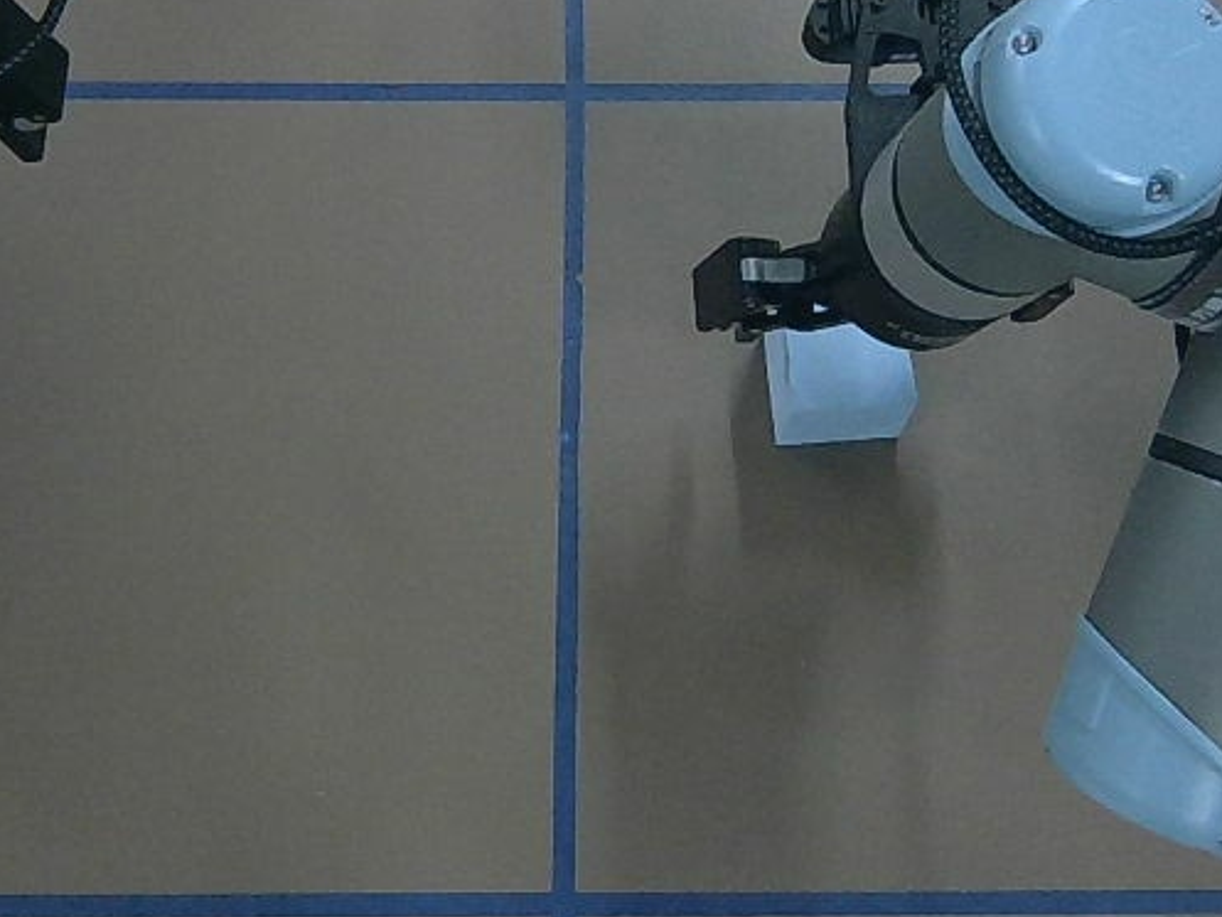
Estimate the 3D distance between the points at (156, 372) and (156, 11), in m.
0.200
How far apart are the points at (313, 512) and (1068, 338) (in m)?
0.380
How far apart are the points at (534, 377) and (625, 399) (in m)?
0.046
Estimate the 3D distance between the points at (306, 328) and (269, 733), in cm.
19.6
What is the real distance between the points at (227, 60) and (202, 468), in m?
0.220
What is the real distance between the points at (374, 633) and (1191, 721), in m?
0.409
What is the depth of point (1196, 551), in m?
0.504
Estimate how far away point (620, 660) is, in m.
0.795
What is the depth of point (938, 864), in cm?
76.5
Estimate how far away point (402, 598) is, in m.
0.803
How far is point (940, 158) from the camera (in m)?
0.527
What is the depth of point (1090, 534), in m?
0.820
